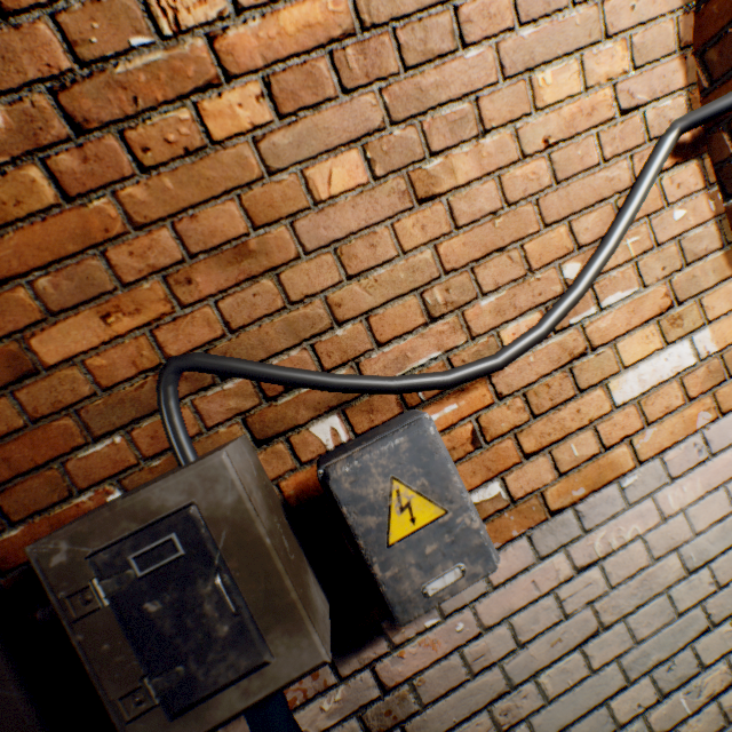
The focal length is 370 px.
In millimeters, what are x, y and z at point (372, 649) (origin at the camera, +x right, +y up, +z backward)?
(17, -749, -968)

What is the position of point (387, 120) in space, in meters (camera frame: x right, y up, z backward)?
(0.05, 0.58, -0.86)

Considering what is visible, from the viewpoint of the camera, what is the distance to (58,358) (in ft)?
2.64

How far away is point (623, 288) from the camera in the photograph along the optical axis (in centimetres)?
105

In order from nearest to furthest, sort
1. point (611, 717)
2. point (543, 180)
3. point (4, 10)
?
point (4, 10)
point (543, 180)
point (611, 717)

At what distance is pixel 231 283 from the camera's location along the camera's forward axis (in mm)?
854

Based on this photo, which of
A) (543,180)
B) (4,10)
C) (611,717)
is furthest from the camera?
(611,717)

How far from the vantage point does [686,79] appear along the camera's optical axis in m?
1.02

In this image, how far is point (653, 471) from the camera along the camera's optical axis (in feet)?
3.55

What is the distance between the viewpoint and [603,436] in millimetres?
1058

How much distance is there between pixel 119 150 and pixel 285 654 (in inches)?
41.4

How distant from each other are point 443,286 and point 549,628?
1.01 m

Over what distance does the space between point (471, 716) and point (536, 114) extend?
1616mm

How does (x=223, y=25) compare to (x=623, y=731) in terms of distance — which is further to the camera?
(x=623, y=731)

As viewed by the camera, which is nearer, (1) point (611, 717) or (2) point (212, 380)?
(2) point (212, 380)

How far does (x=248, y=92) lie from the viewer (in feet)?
2.53

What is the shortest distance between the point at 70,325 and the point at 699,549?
1794 millimetres

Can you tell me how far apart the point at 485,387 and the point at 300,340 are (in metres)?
0.51

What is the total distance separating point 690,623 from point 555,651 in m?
0.44

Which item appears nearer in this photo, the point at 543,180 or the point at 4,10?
the point at 4,10

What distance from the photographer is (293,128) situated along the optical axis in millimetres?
812

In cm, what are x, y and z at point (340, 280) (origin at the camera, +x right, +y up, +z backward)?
(-6, 21, -91)

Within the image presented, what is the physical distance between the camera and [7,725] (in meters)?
0.72
